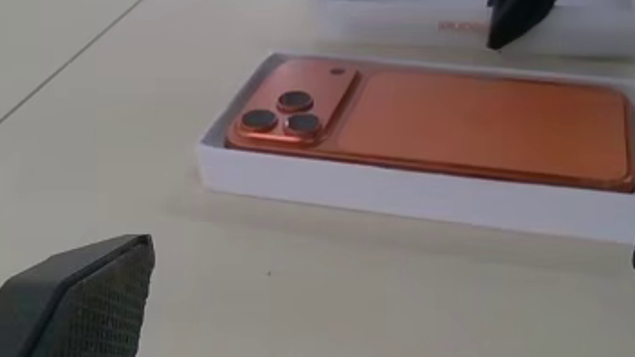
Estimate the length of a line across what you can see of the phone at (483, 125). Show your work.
Actual size ≈ 15.7 cm
Opposite edges: (245, 101), (631, 141)
Size in the image = sqrt((631 - 245)^2 + (141 - 101)^2) = 388 px
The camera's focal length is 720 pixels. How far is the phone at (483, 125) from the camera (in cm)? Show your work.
Depth = focal length * actual size / size in the image = 720 * 15.7 / 388 = 29.1 cm
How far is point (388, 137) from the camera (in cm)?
28.0
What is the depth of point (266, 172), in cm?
27.9
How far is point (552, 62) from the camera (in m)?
0.37
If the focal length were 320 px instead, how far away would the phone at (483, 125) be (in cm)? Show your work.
Depth = focal length * actual size / size in the image = 320 * 15.7 / 388 = 12.9 cm
